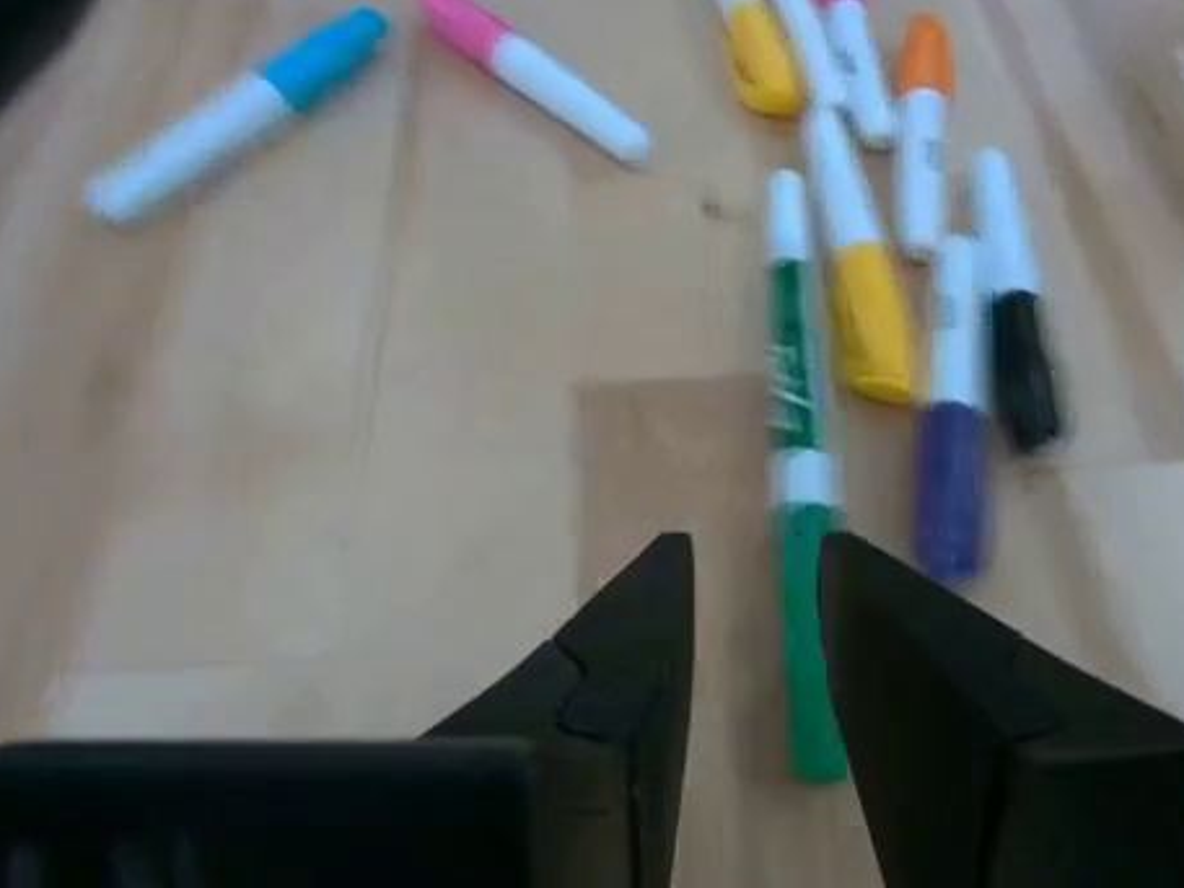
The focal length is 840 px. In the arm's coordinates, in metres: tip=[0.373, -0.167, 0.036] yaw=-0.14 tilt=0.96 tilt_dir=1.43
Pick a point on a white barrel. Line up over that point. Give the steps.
White barrel: pixel (522, 63)
Going straight down, the gripper lands at: (745, 683)
Gap right in the picture: about -0.053 m
Gap up in the picture: about 0.153 m
Picture right, in the arm's axes = (cos(yaw), sin(yaw)) = (cos(-0.14), sin(-0.14)) = (0.990, -0.140)
Picture up, in the arm's axes = (-sin(yaw), cos(yaw)) = (0.140, 0.990)
Move = gap right * picture right + gap up * picture up = -0.053 * (0.990, -0.140) + 0.153 * (0.140, 0.990) = (-0.031, 0.159) m
Target = tip + move = (0.373, -0.167) + (-0.031, 0.159) = (0.342, -0.008) m
Length of the move = sqrt((-0.031)^2 + 0.159^2) = 0.162 m
Lined up already (within 0.02 m)? 0.162 >= 0.02, so no
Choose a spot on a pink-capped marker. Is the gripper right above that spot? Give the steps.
Pink-capped marker: pixel (465, 24)
Going straight down, the gripper lands at: (745, 683)
Gap right in the picture: about -0.070 m
Gap up in the picture: about 0.170 m
Picture right, in the arm's axes = (cos(yaw), sin(yaw)) = (cos(-0.14), sin(-0.14)) = (0.990, -0.140)
Picture up, in the arm's axes = (-sin(yaw), cos(yaw)) = (0.140, 0.990)
Move = gap right * picture right + gap up * picture up = -0.070 * (0.990, -0.140) + 0.170 * (0.140, 0.990) = (-0.045, 0.178) m
Target = tip + move = (0.373, -0.167) + (-0.045, 0.178) = (0.328, 0.011) m
Length of the move = sqrt((-0.045)^2 + 0.178^2) = 0.184 m
Lined up (within 0.02 m)? 0.184 >= 0.02, so no
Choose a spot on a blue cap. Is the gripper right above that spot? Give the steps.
Blue cap: pixel (309, 71)
Going straight down, the gripper lands at: (745, 683)
Gap right in the picture: about -0.107 m
Gap up in the picture: about 0.149 m
Picture right, in the arm's axes = (cos(yaw), sin(yaw)) = (cos(-0.14), sin(-0.14)) = (0.990, -0.140)
Picture up, in the arm's axes = (-sin(yaw), cos(yaw)) = (0.140, 0.990)
Move = gap right * picture right + gap up * picture up = -0.107 * (0.990, -0.140) + 0.149 * (0.140, 0.990) = (-0.085, 0.162) m
Target = tip + move = (0.373, -0.167) + (-0.085, 0.162) = (0.288, -0.005) m
Length of the move = sqrt((-0.085)^2 + 0.162^2) = 0.183 m
Lined up (within 0.02 m)? 0.183 >= 0.02, so no
